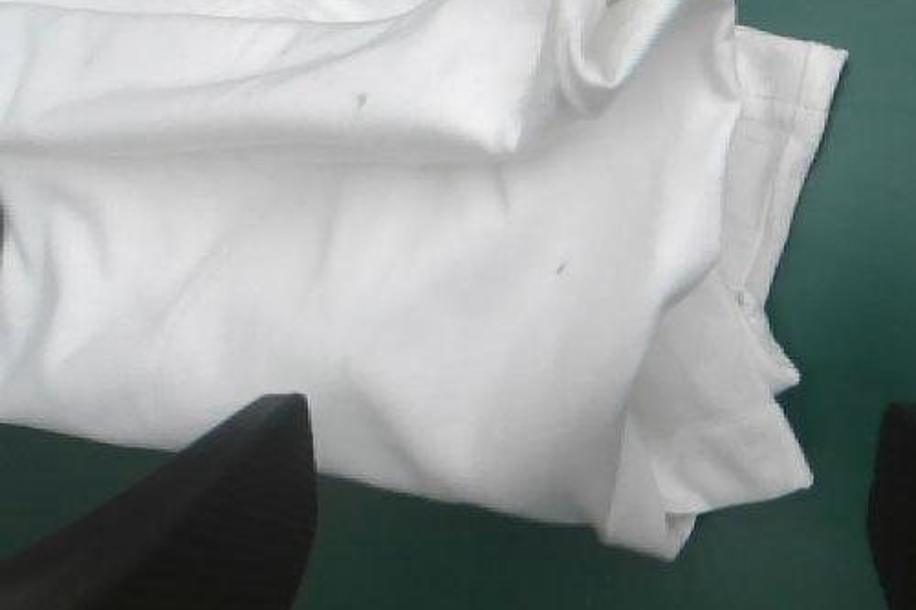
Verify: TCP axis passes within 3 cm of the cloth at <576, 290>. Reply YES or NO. YES
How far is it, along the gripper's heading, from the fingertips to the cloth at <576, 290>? 9.3 cm
